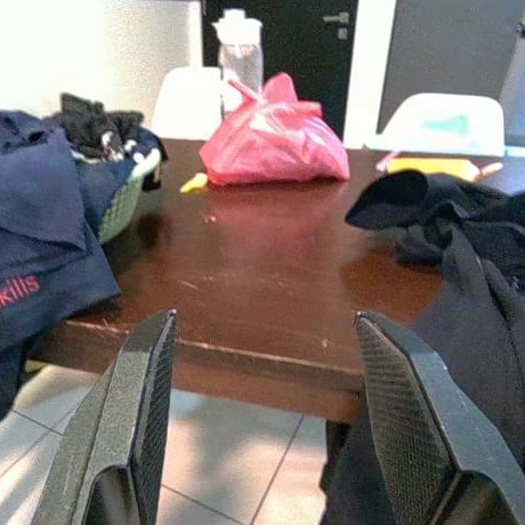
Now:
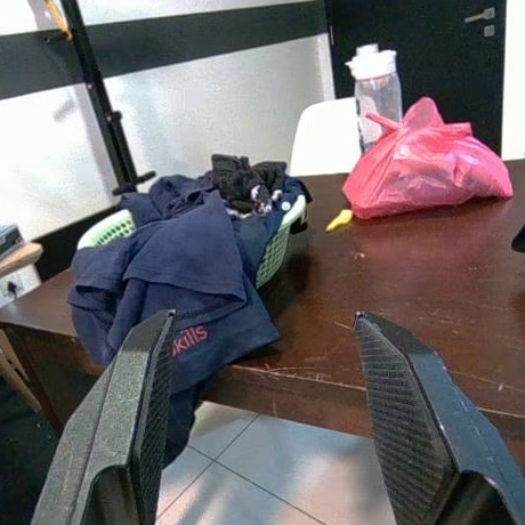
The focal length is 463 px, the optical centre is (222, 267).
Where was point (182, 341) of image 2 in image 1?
[7, 292]
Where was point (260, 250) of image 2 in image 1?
[106, 198]
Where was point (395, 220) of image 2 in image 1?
[246, 189]
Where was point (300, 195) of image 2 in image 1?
[155, 149]
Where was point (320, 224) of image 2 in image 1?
[174, 185]
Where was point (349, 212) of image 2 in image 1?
[204, 177]
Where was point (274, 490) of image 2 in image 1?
hidden
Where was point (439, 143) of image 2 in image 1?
[292, 119]
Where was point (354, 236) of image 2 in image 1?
[207, 200]
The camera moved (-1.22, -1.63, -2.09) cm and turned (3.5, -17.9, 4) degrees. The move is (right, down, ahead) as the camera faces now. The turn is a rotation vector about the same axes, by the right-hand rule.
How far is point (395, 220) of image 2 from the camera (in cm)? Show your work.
Same point in image 1: (246, 189)
Lens distortion: small
Corrected for the turn = (246, 189) rotated by (-3.5, 17.9, -4) degrees = (392, 207)
Disparity in y = 207 - 220 = -13 px
Pixels from centre = 207 - 267 = -60 px
Depth = (focal length × move down - pixels from centre × move ahead) / disparity = (463 × (-1.63) - (-60) × (-2.09)) / (-13) = (-754.69 - 125.4) / (-13) = -880.09 / (-13) = 67.7 cm
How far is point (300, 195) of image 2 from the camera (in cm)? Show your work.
Same point in image 1: (155, 149)
Lens distortion: small
Corrected for the turn = (155, 149) rotated by (-3.5, 17.9, -4) degrees = (294, 179)
Disparity in y = 179 - 195 = -16 px
Pixels from centre = 179 - 267 = -88 px
Depth = (focal length × move down - pixels from centre × move ahead) / disparity = (463 × (-1.63) - (-88) × (-2.09)) / (-16) = (-754.69 - 183.92) / (-16) = -938.61 / (-16) = 58.7 cm
